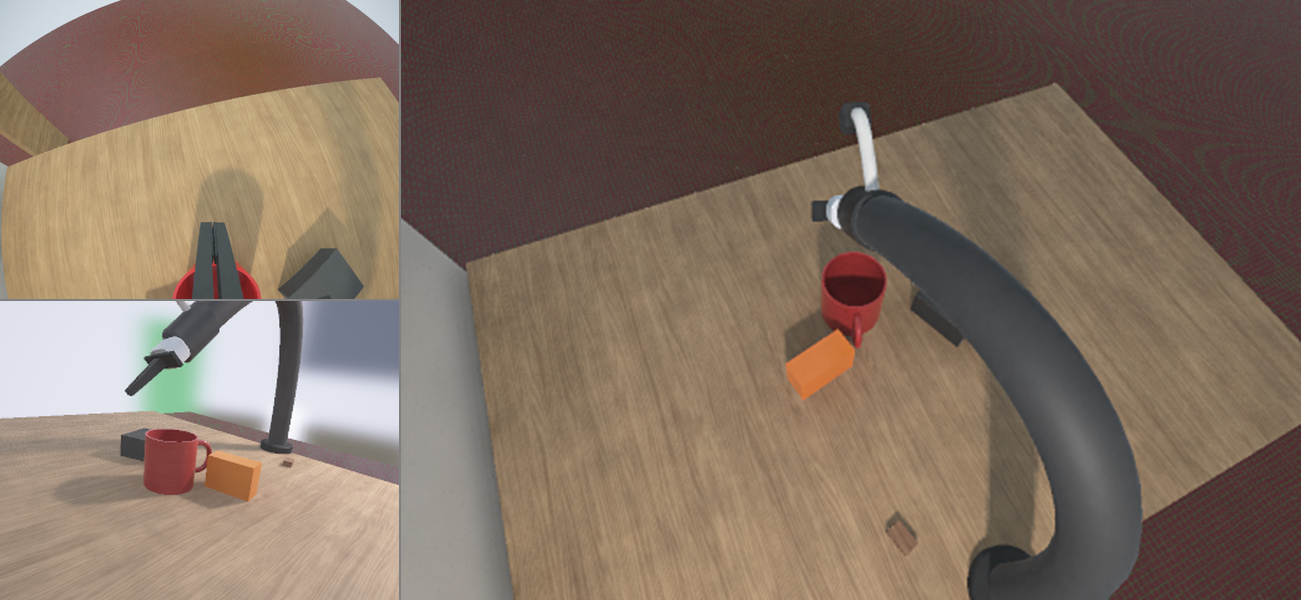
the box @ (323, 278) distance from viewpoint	7.0 inches
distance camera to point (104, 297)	8.8 inches
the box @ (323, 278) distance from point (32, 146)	60.9 inches
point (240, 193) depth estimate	11.3 inches
